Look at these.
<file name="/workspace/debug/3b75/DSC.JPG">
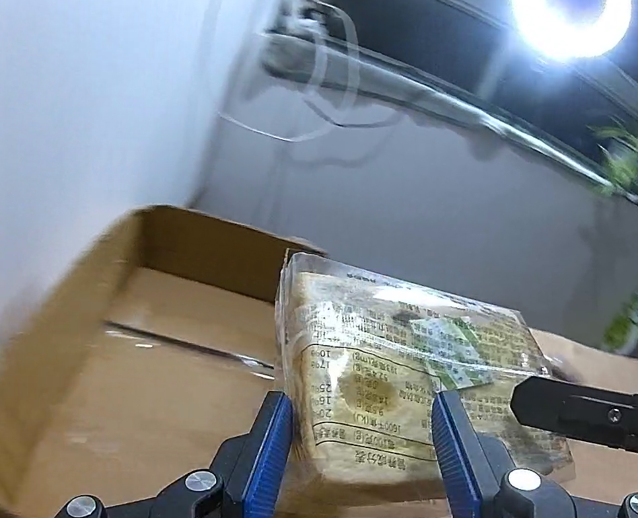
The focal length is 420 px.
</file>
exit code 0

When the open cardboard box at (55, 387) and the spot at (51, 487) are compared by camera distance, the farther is the open cardboard box at (55, 387).
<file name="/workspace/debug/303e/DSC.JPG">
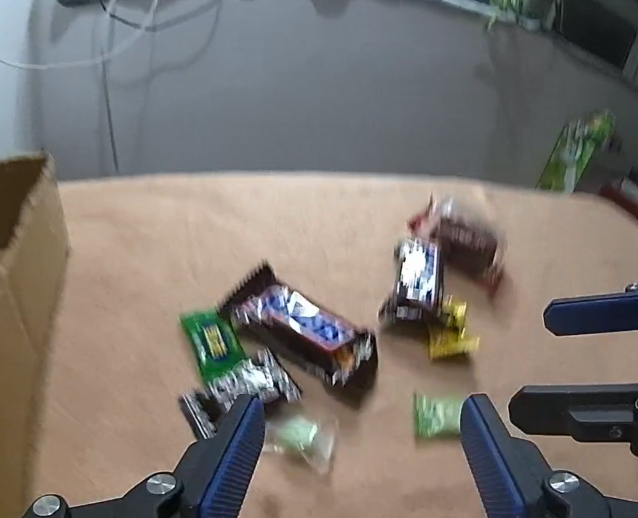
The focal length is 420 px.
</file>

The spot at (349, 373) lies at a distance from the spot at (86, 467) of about 0.13 m.
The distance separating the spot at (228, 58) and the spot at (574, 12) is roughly 1.67 m.
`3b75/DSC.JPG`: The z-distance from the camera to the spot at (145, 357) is 0.27 m.
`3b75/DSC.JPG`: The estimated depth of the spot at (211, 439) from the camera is 0.23 m.
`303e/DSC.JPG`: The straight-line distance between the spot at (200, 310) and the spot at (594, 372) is 0.25 m.
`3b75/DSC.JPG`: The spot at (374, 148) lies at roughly 0.77 m from the camera.
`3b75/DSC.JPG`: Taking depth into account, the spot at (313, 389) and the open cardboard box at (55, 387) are 0.18 m apart.
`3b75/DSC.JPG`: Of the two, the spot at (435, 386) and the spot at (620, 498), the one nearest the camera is the spot at (435, 386).
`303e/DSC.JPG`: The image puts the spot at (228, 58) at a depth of 0.62 m.
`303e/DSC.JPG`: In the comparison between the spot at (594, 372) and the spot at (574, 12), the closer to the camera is the spot at (594, 372).
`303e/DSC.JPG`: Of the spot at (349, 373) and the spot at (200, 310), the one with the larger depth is the spot at (200, 310).
